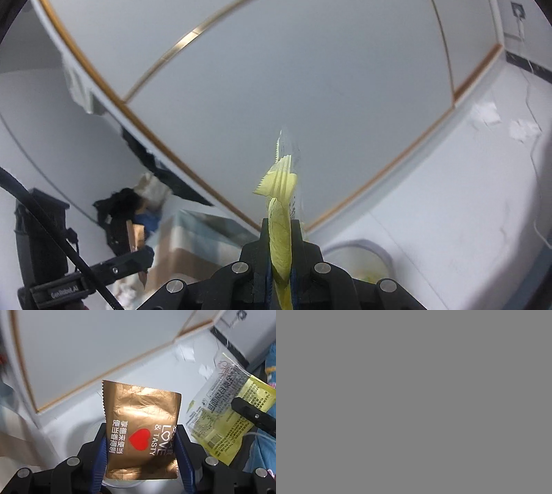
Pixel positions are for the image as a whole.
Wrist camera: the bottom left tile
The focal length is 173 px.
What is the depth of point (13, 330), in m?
0.20
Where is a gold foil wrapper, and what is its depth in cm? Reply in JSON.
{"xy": [141, 420], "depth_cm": 10.1}
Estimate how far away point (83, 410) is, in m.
0.66
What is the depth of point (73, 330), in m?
0.32
